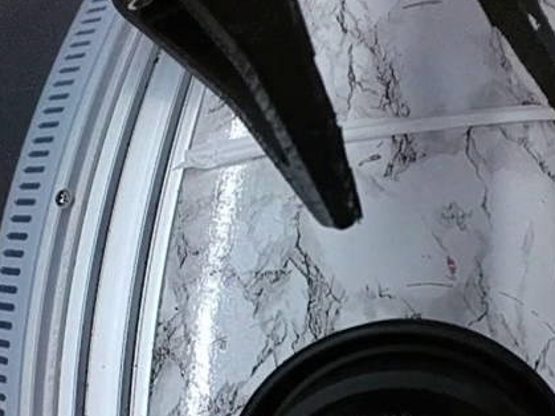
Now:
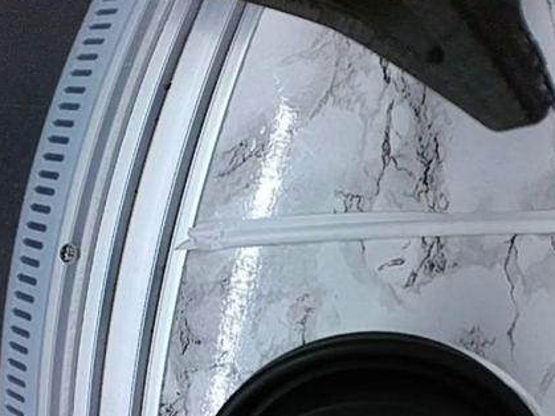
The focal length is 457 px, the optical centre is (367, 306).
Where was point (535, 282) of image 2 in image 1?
[495, 163]
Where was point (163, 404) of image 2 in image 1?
[160, 323]
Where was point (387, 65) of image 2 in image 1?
[343, 21]
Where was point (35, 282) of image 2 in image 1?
[26, 236]
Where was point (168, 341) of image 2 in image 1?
[166, 258]
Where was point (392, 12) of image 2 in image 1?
moved
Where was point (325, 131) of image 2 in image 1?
hidden
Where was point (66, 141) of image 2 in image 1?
[62, 109]
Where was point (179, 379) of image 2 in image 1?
[177, 293]
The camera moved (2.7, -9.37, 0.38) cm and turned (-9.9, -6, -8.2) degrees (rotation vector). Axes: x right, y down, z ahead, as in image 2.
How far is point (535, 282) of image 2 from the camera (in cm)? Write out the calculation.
In image 1: (495, 163)
Lens distortion: too large to triangulate
Estimated depth ~ 20.8 cm
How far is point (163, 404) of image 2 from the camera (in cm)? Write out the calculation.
In image 1: (160, 323)
Lens distortion: too large to triangulate
Estimated depth ~ 21.9 cm
